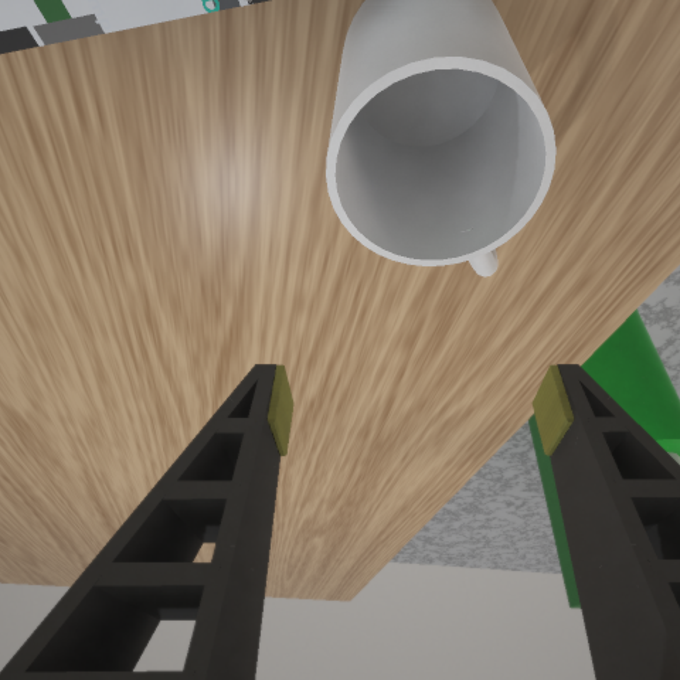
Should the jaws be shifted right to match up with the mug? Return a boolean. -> true
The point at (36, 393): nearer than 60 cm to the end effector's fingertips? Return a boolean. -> true
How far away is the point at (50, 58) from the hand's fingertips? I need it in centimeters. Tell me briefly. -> The separation between the fingertips and the point at (50, 58) measures 22.3 cm.
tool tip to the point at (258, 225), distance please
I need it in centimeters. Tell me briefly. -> From the end effector fingertips to the point at (258, 225) it is 19.1 cm.
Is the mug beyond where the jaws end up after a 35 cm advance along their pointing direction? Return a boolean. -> false
